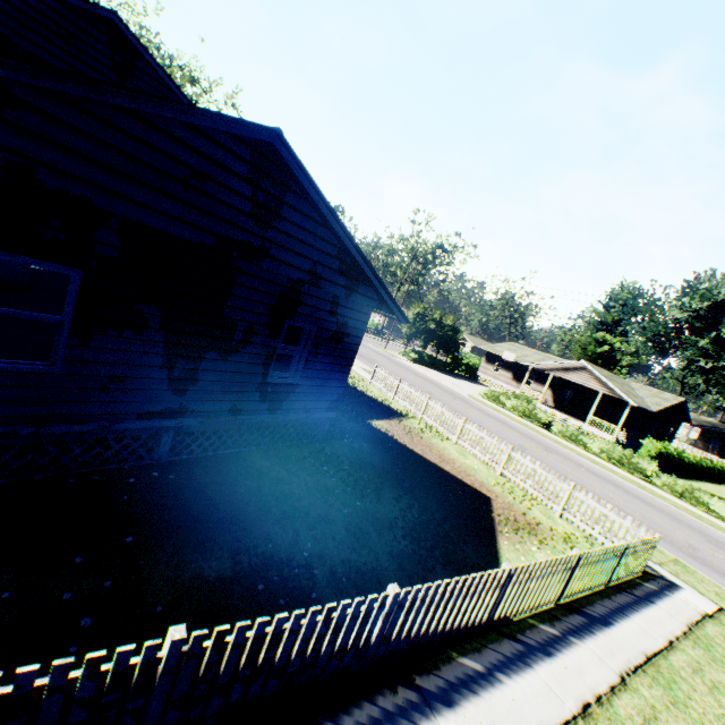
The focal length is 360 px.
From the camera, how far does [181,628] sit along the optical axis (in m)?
3.15

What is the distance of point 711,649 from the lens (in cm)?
788

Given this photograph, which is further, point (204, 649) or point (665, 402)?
point (665, 402)

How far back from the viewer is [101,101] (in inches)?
174

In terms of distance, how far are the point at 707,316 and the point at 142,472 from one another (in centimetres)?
2985

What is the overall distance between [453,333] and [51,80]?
46227 mm

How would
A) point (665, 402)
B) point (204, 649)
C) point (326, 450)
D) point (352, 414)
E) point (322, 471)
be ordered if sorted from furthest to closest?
point (665, 402) → point (352, 414) → point (326, 450) → point (322, 471) → point (204, 649)

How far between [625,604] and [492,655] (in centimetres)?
507

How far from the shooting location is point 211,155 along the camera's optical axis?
5996 millimetres

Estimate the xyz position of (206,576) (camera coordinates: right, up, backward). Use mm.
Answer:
(-2269, -3111, -5281)

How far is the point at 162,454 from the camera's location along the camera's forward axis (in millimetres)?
7379

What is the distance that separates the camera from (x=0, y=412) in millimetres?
5180

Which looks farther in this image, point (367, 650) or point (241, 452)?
point (241, 452)

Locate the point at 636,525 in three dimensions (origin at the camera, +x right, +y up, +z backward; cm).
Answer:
(808, -480, -1071)

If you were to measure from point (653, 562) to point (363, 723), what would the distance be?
38.7 ft

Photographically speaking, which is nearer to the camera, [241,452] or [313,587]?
[313,587]

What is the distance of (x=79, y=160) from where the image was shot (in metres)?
4.82

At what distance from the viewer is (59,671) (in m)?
2.63

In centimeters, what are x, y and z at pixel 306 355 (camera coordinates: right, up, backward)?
(-146, 19, -944)

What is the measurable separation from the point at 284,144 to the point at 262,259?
85.1 inches

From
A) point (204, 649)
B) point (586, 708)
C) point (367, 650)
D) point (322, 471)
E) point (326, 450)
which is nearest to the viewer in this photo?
point (204, 649)

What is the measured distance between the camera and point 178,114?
197 inches

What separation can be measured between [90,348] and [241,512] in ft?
12.6
